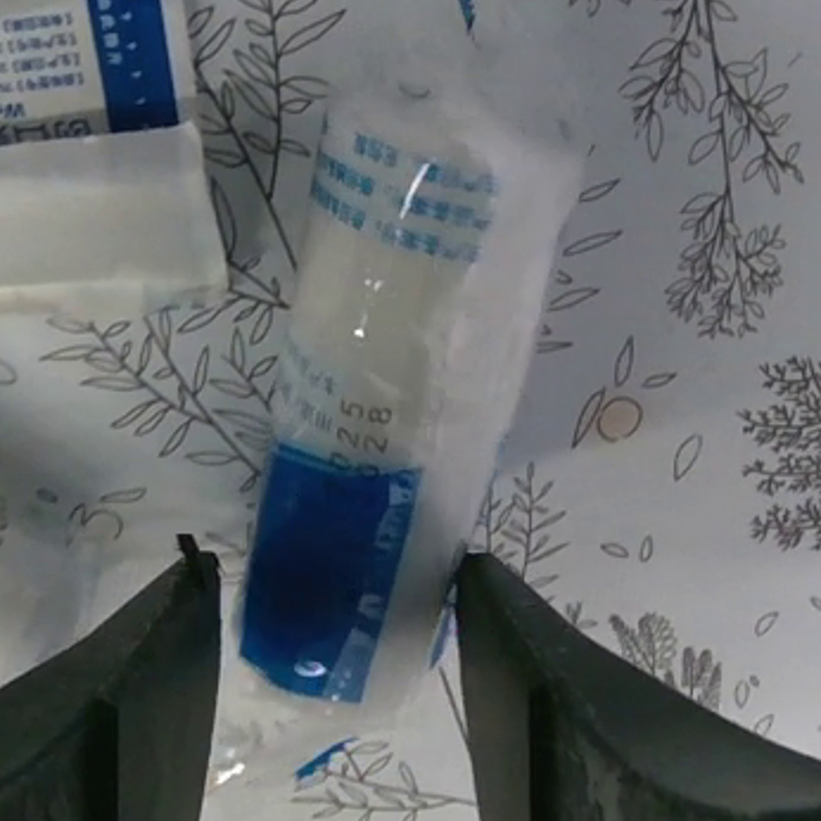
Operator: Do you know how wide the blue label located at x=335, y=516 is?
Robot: 2.0 cm
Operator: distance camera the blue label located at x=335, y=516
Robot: 13.8 cm
